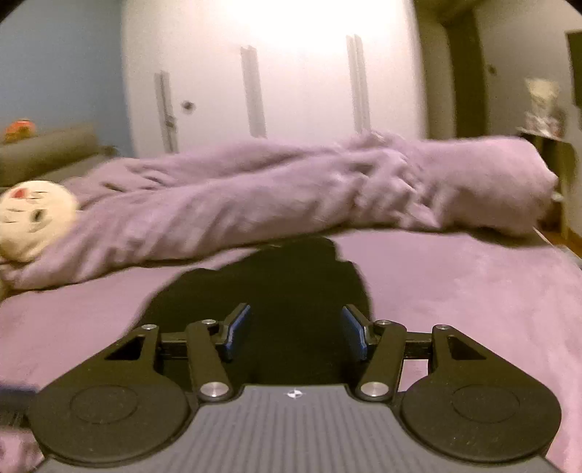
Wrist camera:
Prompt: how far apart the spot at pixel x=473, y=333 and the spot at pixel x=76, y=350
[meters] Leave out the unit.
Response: 0.552

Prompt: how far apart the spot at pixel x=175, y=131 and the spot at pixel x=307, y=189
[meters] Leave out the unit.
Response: 2.009

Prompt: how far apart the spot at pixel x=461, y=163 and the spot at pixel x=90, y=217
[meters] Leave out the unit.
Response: 0.837

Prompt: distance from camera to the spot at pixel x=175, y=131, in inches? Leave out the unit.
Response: 79.4

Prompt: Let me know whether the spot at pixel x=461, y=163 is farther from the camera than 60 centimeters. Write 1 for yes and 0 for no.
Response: 0

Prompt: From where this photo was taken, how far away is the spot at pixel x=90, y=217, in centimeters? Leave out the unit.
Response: 53.3

